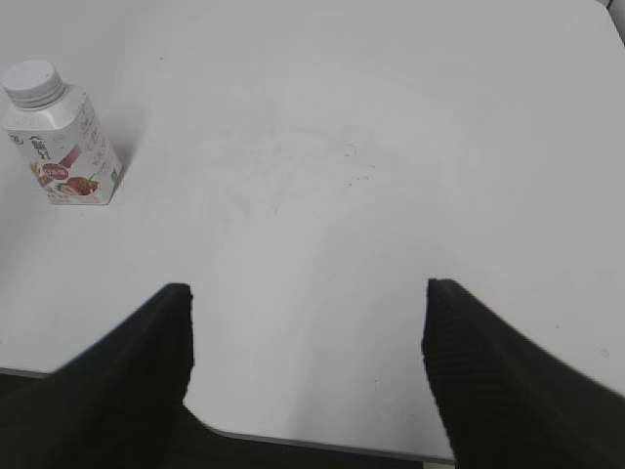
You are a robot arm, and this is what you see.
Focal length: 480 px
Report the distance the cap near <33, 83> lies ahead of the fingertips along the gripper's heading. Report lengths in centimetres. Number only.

27.2

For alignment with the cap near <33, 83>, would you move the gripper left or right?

left

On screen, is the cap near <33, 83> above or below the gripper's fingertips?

above

